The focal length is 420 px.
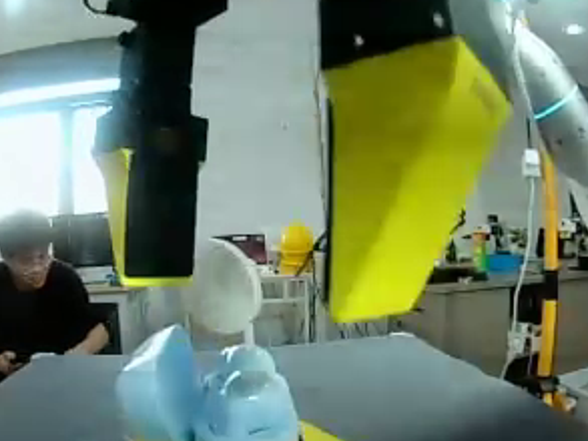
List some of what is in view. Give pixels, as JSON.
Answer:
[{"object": "pale blue earbud case", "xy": [225, 429]}]

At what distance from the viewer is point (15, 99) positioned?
262.8cm

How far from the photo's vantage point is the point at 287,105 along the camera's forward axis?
293.7 cm

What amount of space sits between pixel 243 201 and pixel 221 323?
1.54 meters

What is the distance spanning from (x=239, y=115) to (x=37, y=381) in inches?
101.50

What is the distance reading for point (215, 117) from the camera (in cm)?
285.3

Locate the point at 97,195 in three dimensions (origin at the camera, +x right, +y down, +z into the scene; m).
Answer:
(-1.363, -0.200, 2.728)

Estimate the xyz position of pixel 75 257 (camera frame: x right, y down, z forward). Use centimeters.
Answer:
(-128.9, 20.0, 225.7)

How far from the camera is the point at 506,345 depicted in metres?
1.58

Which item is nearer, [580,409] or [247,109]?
[580,409]

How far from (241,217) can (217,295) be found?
4.839ft

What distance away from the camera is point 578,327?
1688mm

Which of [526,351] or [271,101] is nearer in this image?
[526,351]

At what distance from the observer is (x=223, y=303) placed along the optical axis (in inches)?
54.07

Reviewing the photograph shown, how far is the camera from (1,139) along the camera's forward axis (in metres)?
2.60

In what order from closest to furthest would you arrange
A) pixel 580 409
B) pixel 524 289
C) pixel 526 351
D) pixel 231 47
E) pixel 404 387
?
pixel 404 387
pixel 580 409
pixel 526 351
pixel 524 289
pixel 231 47

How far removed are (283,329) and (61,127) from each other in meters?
2.15

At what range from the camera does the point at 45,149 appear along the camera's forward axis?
2.67m
